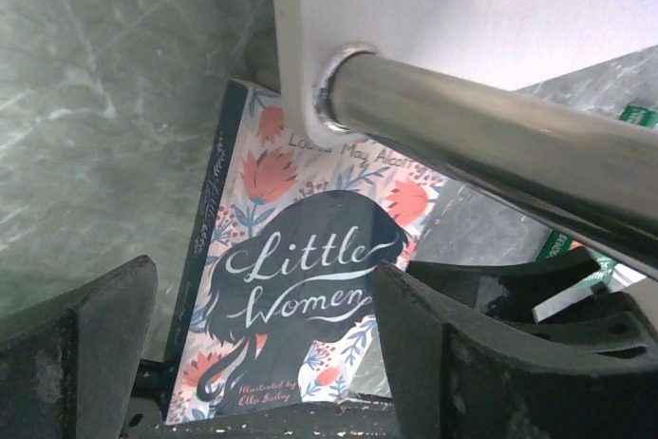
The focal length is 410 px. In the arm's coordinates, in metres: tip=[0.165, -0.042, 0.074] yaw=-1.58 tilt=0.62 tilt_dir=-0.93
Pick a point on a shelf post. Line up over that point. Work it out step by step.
Shelf post: pixel (497, 164)
Spot straight below the gripper: (208, 198)
Error right in the picture ≈ 0.027 m
Error up in the picture ≈ 0.055 m
Picture right, in the arm's axes = (cos(yaw), sin(yaw)) = (cos(-1.58), sin(-1.58)) = (-0.009, -1.000)
Picture up, in the arm's axes = (-sin(yaw), cos(yaw)) = (1.000, -0.009)
Move = error right × picture right + error up × picture up = 0.027 × (-0.009, -1.000) + 0.055 × (1.000, -0.009) = (0.055, -0.027) m
Goal = tip + move = (0.165, -0.042) + (0.055, -0.027) = (0.220, -0.069) m
Length of the move = √(0.055² + (-0.027)²) = 0.061 m
Lined up to begin with (within 0.02 m)? 0.061 ≥ 0.02, so no
